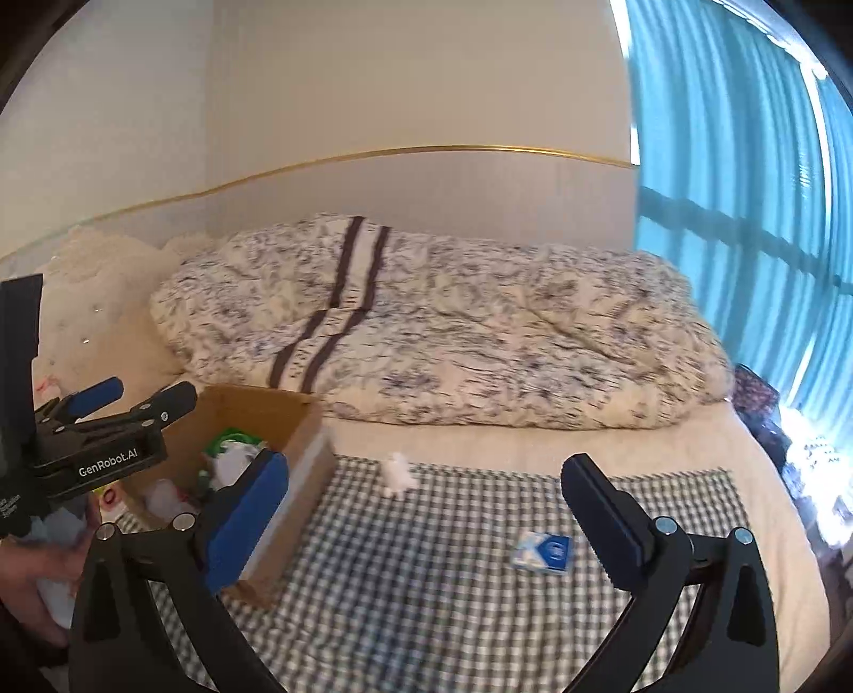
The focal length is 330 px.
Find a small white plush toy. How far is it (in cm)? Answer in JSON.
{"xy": [398, 477], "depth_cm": 46.6}
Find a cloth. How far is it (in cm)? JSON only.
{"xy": [407, 595], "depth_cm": 31.8}
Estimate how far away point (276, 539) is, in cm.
30.9
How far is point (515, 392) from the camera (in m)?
0.570
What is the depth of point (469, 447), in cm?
55.6
